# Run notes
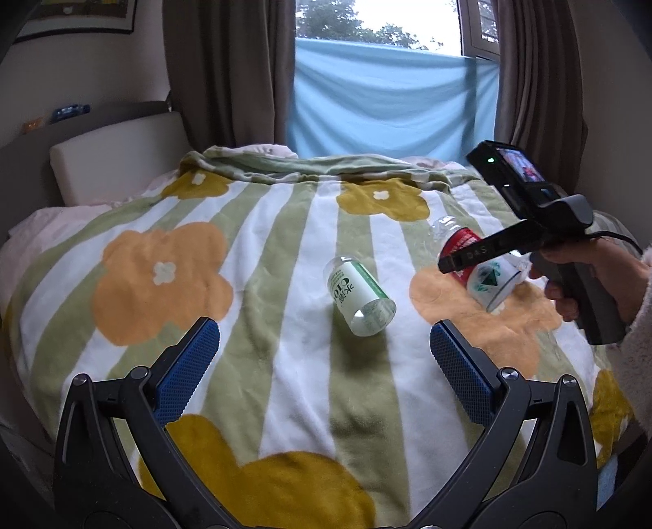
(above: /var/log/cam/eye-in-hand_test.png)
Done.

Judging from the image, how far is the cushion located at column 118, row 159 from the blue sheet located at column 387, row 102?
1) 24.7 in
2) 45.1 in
2
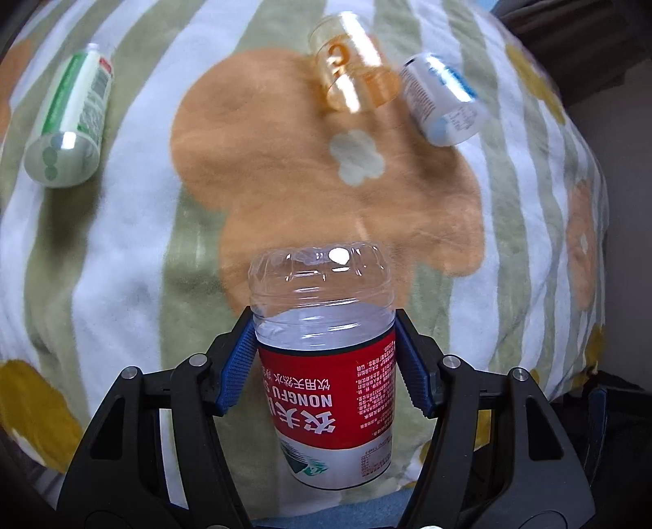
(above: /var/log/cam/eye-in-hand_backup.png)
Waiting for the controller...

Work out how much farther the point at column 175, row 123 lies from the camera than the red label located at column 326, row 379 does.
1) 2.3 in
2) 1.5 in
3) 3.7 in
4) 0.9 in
1
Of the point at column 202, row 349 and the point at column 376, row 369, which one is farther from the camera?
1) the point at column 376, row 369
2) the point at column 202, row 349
2
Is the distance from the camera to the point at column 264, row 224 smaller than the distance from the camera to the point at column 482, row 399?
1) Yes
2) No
2
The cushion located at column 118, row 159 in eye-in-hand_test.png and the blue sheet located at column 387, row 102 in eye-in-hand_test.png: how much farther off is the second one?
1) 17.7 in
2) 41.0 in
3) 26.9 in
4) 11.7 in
1
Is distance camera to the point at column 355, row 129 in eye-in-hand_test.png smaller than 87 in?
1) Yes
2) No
1
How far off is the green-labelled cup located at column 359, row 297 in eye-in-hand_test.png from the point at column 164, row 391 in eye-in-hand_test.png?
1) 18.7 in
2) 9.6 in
2
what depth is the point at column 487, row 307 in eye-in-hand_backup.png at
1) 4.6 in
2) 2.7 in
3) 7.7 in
3
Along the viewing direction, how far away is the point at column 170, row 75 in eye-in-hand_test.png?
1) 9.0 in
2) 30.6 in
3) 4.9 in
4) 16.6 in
2
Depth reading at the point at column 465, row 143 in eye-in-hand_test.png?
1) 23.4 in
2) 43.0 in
2
